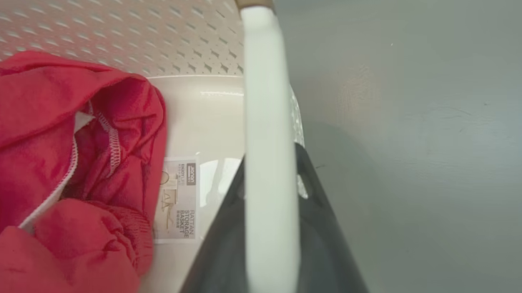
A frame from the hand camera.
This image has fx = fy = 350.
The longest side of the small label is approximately 49 mm.
